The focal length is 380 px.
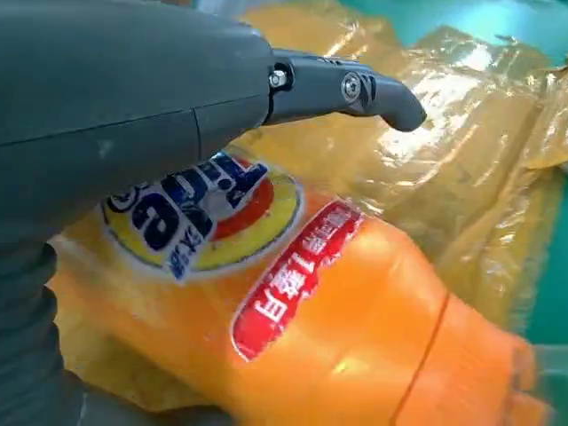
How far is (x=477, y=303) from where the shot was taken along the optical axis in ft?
0.559

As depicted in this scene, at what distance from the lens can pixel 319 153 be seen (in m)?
0.230

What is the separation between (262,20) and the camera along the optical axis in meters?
0.356

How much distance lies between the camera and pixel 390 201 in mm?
206

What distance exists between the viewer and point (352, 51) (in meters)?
0.309

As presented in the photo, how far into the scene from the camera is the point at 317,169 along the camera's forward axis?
0.222 meters

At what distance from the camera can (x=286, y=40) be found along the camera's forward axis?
1.081ft

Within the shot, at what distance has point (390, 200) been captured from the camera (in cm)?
20.7
